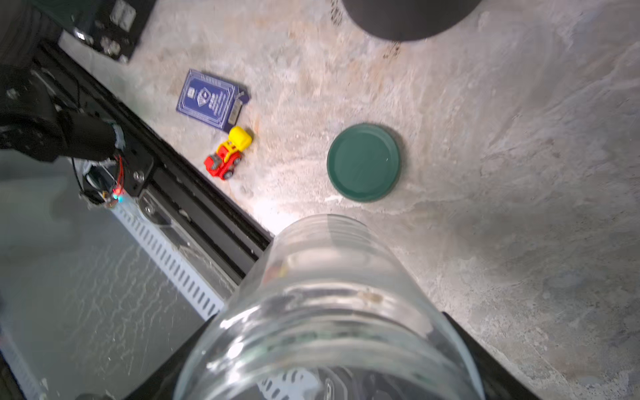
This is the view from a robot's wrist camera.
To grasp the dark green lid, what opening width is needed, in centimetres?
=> Roughly 8.1 centimetres.
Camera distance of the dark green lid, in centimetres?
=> Looks like 25.2 centimetres.
